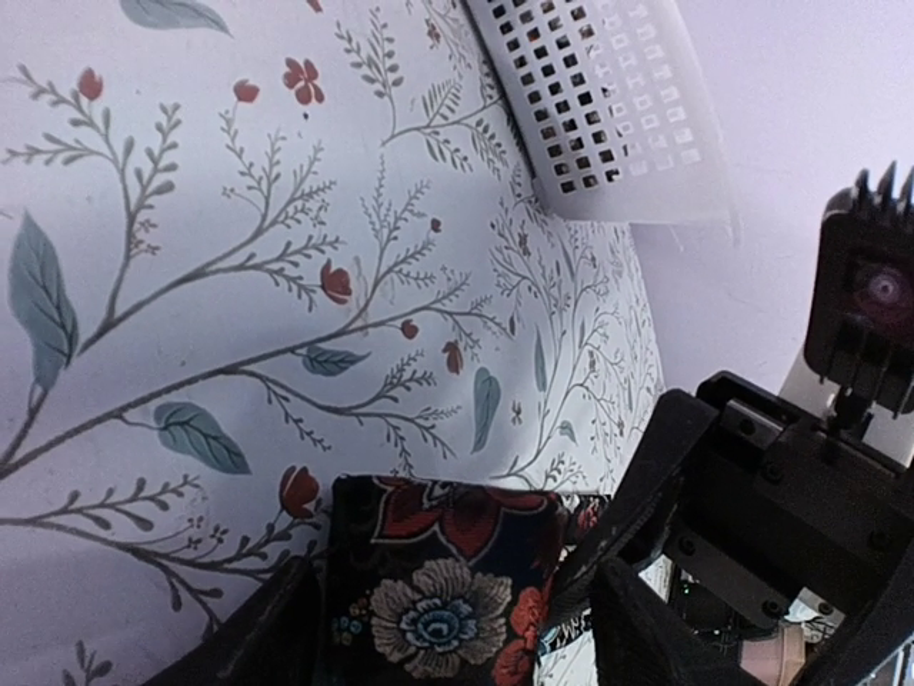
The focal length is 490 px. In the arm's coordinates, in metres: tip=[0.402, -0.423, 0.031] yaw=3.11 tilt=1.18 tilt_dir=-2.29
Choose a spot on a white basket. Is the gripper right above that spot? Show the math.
White basket: pixel (601, 77)
Going straight down, the gripper lands at: (454, 582)
Gap right in the picture ≈ 0.077 m
Gap up in the picture ≈ 0.204 m
Picture right, in the arm's axes = (cos(yaw), sin(yaw)) = (cos(3.11), sin(3.11)) = (-1.000, 0.032)
Picture up, in the arm's axes = (-sin(yaw), cos(yaw)) = (-0.032, -1.000)
Move = gap right · picture right + gap up · picture up = 0.077 · (-1.000, 0.032) + 0.204 · (-0.032, -1.000) = (-0.084, -0.202) m
Target = tip + move = (0.402, -0.423) + (-0.084, -0.202) = (0.318, -0.625) m
Distance to move = √((-0.084)² + (-0.202)²) = 0.219 m
Lined up (within 0.02 m)? 0.219 ≥ 0.02, so no
